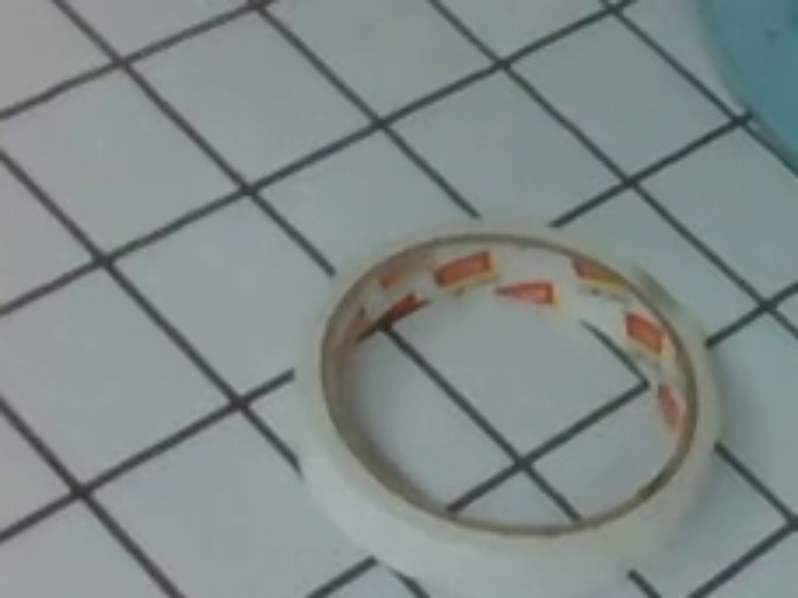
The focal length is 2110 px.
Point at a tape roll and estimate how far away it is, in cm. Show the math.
Position in the image: (533, 267)
Edge pixels: (306, 414), (719, 414)
Span in the image = 719 - 306 = 413 px
Physical span ≈ 9.2 cm
Distance = focal length × physical span / span in the image = 2110 × 9.2 / 413 = 47.0 cm
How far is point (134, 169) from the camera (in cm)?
49.1
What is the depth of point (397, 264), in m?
0.469
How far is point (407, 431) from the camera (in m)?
0.463
